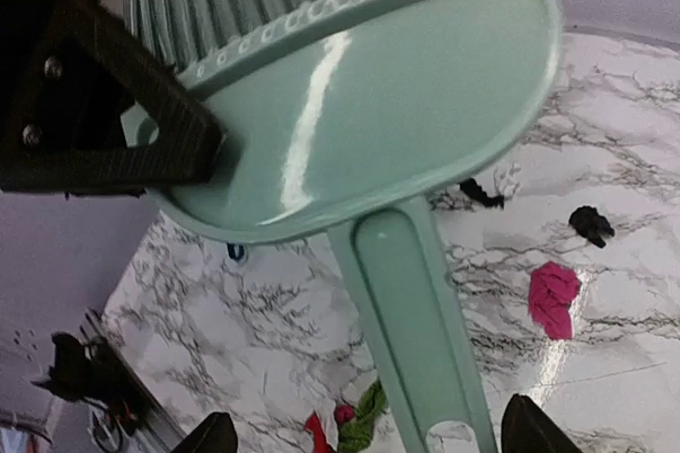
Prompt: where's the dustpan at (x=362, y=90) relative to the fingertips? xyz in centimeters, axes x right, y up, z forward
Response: (0.1, 8.5, -0.8)

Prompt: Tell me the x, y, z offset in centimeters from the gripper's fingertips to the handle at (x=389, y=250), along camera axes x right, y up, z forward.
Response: (0.7, 4.9, -1.1)

